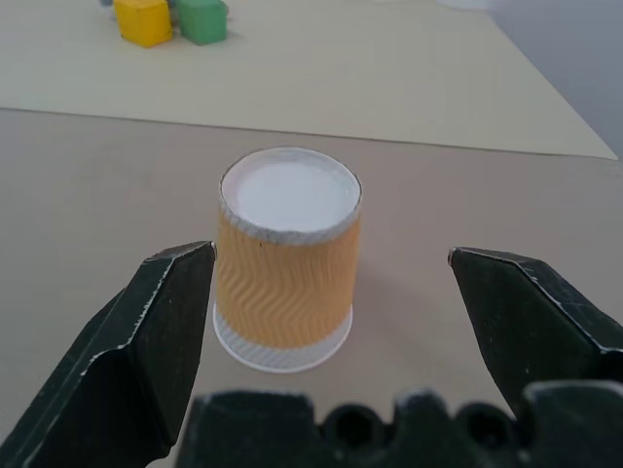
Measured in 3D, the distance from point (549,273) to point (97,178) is 28 cm.
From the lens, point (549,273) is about 7 cm away.
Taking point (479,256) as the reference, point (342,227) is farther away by 6 cm.
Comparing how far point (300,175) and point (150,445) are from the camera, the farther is point (300,175).
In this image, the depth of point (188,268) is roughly 8 cm.
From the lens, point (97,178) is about 27 cm away.
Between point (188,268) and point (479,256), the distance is 6 cm.
